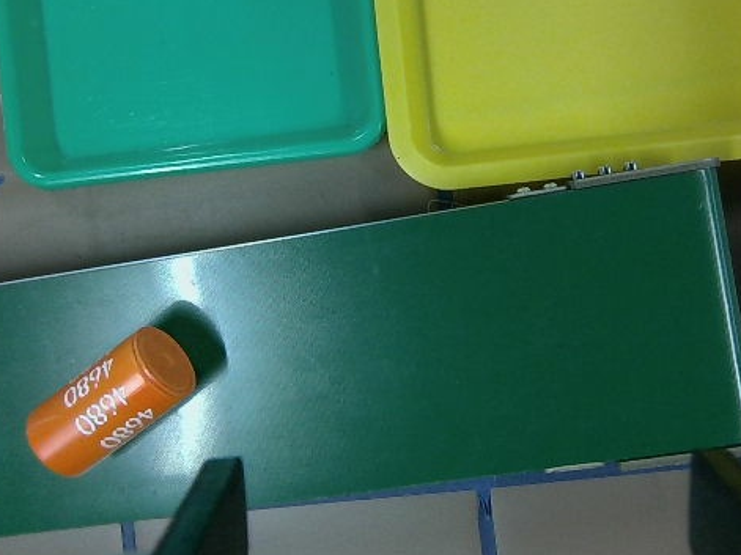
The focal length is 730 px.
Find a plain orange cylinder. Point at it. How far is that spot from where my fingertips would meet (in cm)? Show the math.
Where the fingertips would meet: pixel (463, 470), depth ≈ 16.0 cm
Plain orange cylinder: pixel (145, 376), depth ≈ 39.7 cm
Forward = object depth − fingertip depth = 39.7 − 16.0 = 23.7 cm
Right of the fingertips ≈ -15.5 cm
Down from the fingertips ≈ 3.4 cm
Straight-line distance = √(forward² + right² + down²) = √(23.7² + (-15.5)² + 3.4²) = 28.5 cm
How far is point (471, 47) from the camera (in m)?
0.471
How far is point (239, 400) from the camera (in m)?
0.422
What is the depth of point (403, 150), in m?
0.447
